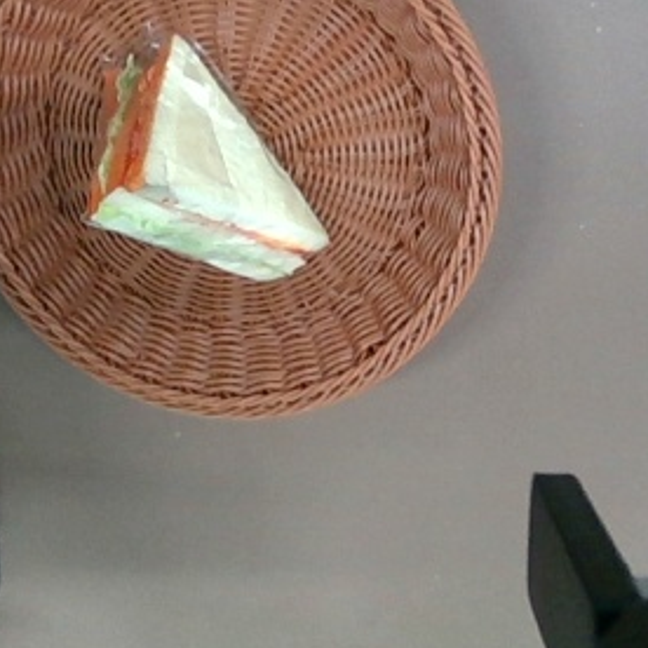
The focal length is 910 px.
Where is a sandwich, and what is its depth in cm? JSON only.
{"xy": [198, 172], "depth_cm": 43.2}
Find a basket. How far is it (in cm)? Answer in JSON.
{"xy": [379, 17], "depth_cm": 49.0}
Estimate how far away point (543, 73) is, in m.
0.51
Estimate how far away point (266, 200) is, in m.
0.47
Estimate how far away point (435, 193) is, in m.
0.51
